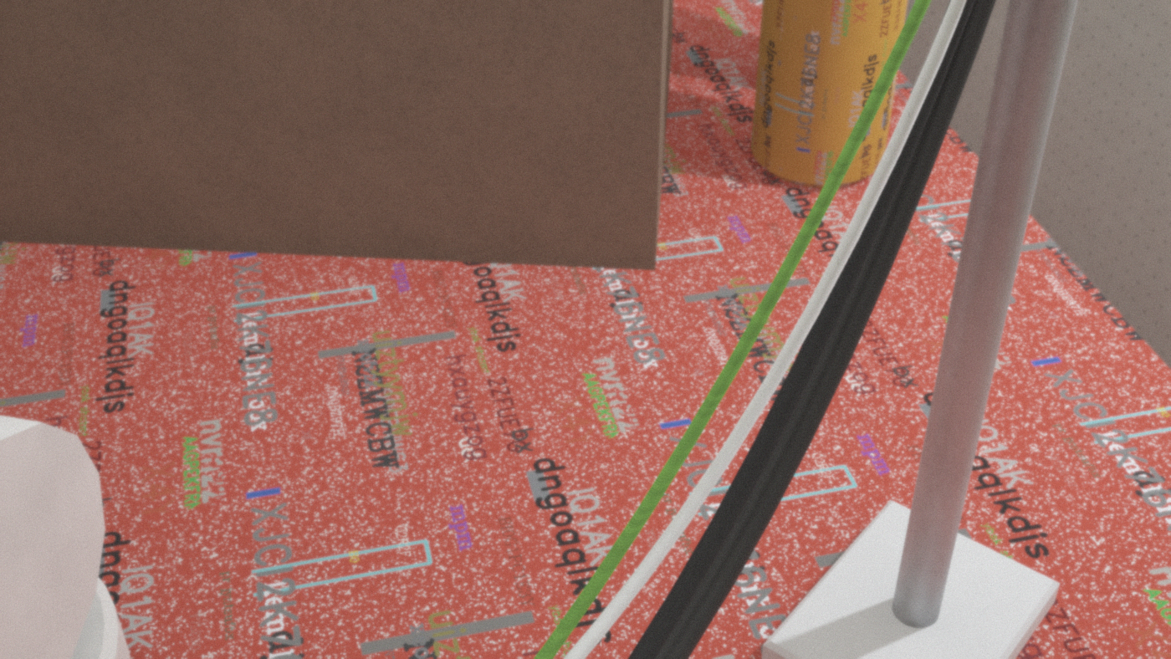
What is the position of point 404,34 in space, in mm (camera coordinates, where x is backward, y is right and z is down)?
(-669, -87, -141)

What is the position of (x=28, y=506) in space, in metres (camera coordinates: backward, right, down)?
(-0.447, -0.179, 0.057)

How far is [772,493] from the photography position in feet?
1.166

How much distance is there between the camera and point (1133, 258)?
3.476 ft

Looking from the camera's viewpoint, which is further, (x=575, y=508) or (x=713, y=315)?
(x=713, y=315)

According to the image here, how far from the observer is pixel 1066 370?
67.3cm

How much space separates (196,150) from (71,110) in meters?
0.065

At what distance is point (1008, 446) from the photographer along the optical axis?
2.070ft

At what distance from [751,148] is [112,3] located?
1.200 feet

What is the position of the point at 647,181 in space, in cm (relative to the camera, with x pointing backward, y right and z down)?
(-70.8, 3.2, -7.5)

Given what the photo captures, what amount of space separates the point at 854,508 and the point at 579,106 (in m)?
0.237

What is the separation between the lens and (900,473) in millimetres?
617

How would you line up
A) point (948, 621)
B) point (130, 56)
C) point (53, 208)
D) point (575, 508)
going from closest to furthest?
point (948, 621)
point (575, 508)
point (130, 56)
point (53, 208)

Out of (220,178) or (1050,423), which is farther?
(220,178)

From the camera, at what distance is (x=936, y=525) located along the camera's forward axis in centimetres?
49.6

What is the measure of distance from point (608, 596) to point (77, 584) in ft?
0.664

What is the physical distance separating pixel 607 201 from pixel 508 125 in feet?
0.215

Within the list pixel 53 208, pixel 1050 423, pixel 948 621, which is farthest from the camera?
pixel 53 208

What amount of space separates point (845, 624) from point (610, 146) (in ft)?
0.909

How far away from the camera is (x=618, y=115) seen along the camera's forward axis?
2.251 ft

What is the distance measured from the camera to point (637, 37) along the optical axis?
660mm

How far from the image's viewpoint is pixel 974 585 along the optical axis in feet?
1.791
